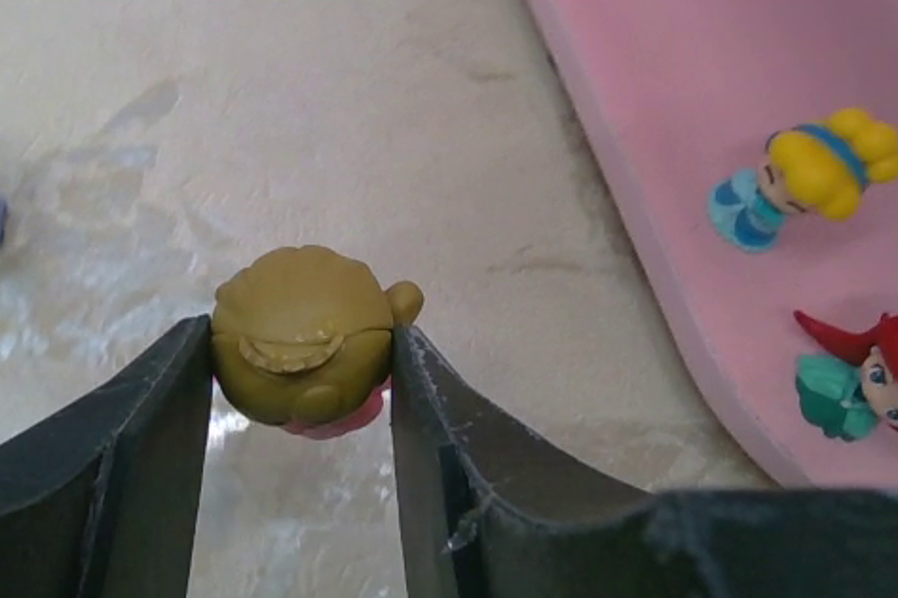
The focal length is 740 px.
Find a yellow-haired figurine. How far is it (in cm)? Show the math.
Location: (817, 168)
Opposite edges: (786, 129), (819, 214)
Size in pixels = sqrt((819 - 786)^2 + (214 - 129)^2) = 91 px
Actual size: about 2.6 cm
Depth = focal length * actual size / size in pixels = 740 * 2.6 / 91 = 21.1 cm
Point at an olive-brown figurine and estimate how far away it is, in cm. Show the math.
Location: (302, 319)
Opposite edges: (268, 424), (337, 255)
Size in pixels = sqrt((337 - 268)^2 + (424 - 255)^2) = 183 px
Actual size: about 3.4 cm
Depth = focal length * actual size / size in pixels = 740 * 3.4 / 183 = 13.7 cm
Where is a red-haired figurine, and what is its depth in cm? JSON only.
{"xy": [889, 357], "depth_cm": 18.8}
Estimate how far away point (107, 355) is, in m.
0.237
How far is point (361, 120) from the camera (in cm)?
27.9
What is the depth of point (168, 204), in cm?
25.9
